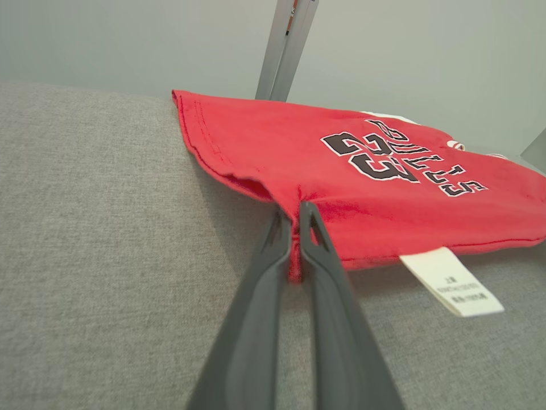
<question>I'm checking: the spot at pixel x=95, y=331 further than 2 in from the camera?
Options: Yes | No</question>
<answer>Yes</answer>
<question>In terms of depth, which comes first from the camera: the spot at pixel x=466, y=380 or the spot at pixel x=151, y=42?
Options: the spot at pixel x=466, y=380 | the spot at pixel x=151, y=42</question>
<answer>the spot at pixel x=466, y=380</answer>
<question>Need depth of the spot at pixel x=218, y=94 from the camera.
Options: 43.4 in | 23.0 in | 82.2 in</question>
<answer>23.0 in</answer>
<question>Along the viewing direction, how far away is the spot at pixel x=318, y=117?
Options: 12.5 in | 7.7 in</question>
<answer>12.5 in</answer>
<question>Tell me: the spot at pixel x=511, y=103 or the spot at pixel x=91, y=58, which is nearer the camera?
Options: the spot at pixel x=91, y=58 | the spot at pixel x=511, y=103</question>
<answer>the spot at pixel x=91, y=58</answer>
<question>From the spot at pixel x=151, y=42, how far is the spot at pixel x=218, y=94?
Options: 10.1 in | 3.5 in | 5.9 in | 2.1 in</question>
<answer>5.9 in</answer>
